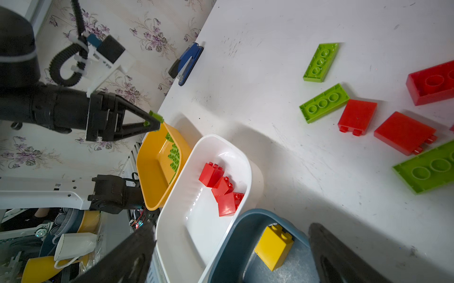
For an arm entering from the left edge of the camera's view, which of the yellow brick at (275, 244) or the lime green brick at (416, 175) is first in line?
a: the yellow brick b: the lime green brick

a: the yellow brick

If you traced a finger across the picture starting from its left side, would it hit the yellow brick at (275, 244) after the lime green brick at (416, 175)?
a: no b: yes

a: no

